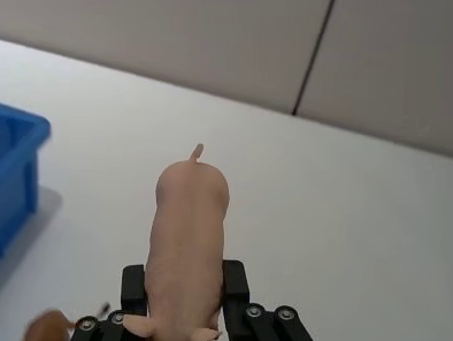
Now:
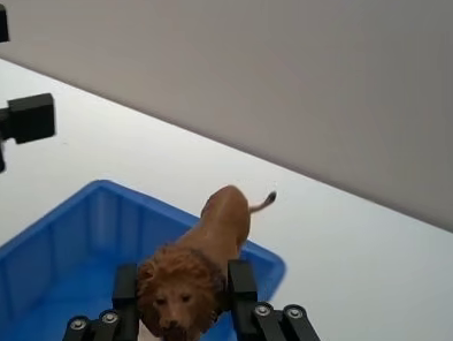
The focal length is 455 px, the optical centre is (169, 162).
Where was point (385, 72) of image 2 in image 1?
out of view
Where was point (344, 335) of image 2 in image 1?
[133, 197]
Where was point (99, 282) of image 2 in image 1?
out of view
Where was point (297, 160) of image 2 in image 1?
[100, 53]
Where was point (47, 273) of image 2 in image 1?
out of view
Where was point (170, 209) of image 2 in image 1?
out of view
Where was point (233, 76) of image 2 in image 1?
out of view
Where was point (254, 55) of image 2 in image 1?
out of view
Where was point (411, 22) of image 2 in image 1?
out of view
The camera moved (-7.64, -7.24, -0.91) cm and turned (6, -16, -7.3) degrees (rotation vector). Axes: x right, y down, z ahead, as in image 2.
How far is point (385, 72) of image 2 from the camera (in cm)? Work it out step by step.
Same point in image 1: out of view, so can't triangulate
Depth by eye ≈ 48.1 cm
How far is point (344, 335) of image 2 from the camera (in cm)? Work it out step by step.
Same point in image 1: (133, 197)
Lens distortion: small
Without the rotation = (133, 197) rotated by (-6, 16, 7.3) degrees = (254, 250)
Disparity in x = 254 − 344 = -90 px
Pixels from centre = 254 − 169 = 85 px
Depth = (focal length × move right − pixels from centre × move ahead) / disparity = (455 × (-7.64) − 85 × (-0.91)) / (-90) = (-3476.2 − (-77.35)) / (-90) = -3398.85 / (-90) = 37.8 cm
